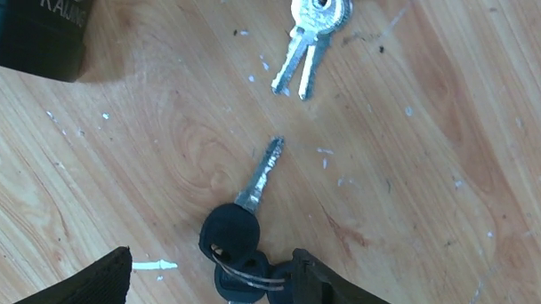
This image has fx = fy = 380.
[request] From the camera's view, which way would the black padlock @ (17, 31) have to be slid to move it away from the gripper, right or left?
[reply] left
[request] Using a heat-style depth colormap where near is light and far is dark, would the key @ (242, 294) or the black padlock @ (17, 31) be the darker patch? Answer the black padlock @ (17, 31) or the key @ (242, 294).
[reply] the key
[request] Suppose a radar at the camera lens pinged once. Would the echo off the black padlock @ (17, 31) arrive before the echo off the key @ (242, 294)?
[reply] yes
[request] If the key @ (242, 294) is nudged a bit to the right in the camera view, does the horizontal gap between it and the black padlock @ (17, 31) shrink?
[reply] no
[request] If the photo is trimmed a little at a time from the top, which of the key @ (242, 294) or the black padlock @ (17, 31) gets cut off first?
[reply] the black padlock
